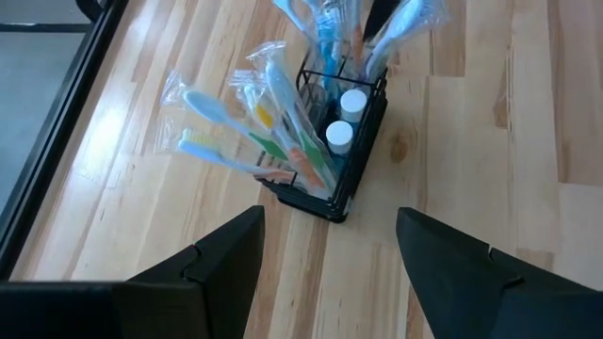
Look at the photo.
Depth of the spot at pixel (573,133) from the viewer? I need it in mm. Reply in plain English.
About 313 mm.
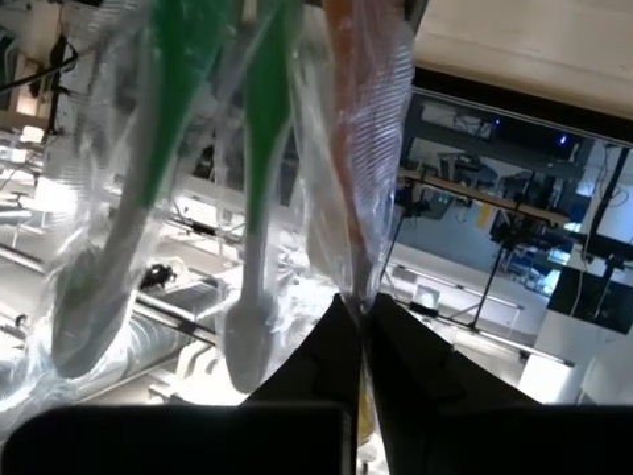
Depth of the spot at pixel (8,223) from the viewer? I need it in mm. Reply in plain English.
About 4527 mm.
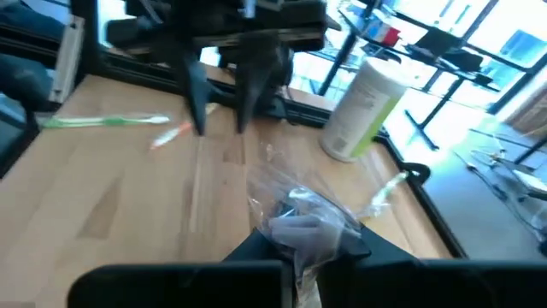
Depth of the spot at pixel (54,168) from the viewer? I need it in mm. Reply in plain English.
About 368 mm.
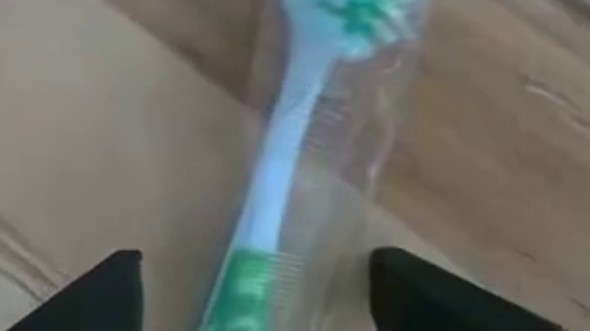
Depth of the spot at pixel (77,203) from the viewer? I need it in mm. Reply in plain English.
About 85 mm.
